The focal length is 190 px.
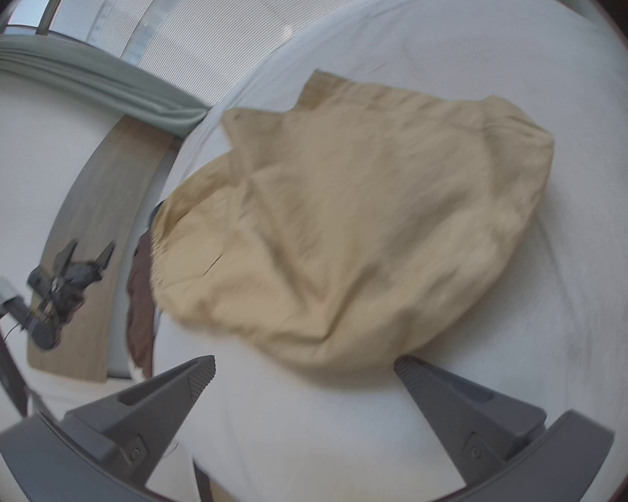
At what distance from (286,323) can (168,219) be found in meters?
0.300

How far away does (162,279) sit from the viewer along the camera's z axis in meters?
0.241

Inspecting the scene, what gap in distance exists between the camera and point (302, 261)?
5.07 inches

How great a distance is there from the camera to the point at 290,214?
0.457ft

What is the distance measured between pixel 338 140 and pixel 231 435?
0.295 metres

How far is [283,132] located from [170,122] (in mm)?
1257

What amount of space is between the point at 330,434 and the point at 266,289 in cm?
10.4

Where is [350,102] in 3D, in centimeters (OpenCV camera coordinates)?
(3.7, -14.4, 16.1)

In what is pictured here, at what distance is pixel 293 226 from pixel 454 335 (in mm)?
117

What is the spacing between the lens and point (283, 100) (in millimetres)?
273

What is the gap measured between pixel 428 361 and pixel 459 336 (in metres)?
0.019

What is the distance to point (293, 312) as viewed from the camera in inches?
4.45

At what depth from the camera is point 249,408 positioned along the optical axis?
12.7 cm

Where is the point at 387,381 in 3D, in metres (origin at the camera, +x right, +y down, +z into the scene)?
(0.039, 0.067, 0.085)

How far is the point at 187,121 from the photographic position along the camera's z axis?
2.991 feet

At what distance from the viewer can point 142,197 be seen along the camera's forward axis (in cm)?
80.5

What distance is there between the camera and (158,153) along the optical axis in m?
0.929

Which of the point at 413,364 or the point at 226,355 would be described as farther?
the point at 226,355

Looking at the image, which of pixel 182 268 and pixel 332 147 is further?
pixel 182 268

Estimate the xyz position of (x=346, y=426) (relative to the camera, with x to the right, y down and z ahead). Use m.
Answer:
(0.020, 0.101, 0.086)

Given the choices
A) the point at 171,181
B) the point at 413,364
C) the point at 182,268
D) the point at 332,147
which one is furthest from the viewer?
the point at 171,181

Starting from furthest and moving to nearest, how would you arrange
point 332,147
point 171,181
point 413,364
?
point 171,181 > point 332,147 > point 413,364

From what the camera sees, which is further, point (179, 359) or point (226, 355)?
point (179, 359)
